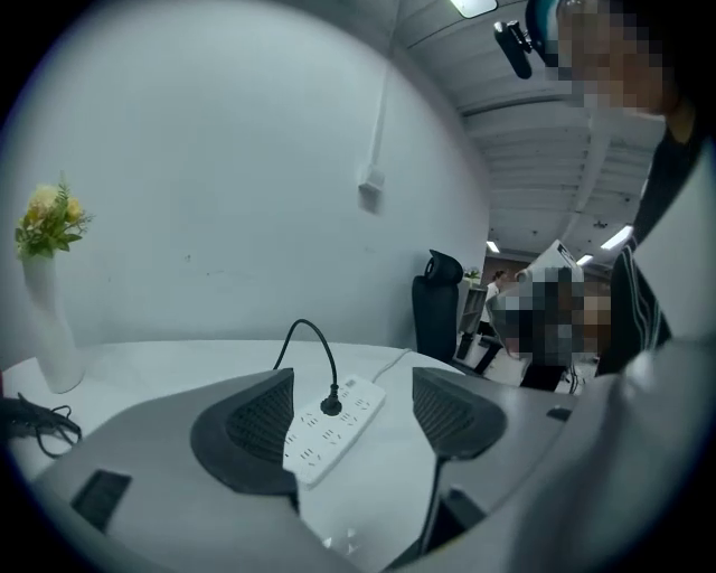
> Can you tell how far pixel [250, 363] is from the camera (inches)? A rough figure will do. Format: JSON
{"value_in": 13}
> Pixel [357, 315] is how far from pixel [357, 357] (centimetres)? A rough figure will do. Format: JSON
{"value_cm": 24}
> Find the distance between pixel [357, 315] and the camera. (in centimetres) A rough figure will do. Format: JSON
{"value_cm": 69}
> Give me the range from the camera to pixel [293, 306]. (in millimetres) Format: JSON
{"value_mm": 514}
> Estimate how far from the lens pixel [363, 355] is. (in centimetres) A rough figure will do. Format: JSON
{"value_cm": 48}
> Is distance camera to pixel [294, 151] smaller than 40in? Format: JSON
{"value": true}
